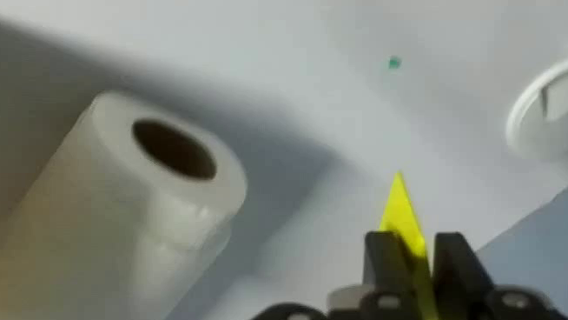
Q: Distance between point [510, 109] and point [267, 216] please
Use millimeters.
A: My estimate is 168 mm.
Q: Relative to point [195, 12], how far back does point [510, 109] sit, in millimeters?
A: About 103 mm.
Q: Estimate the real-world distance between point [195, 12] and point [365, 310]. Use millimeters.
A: The distance is about 207 mm.
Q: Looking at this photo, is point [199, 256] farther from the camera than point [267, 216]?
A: no
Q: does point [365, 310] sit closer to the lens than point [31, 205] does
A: yes
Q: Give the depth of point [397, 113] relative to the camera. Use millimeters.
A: Looks like 377 mm.
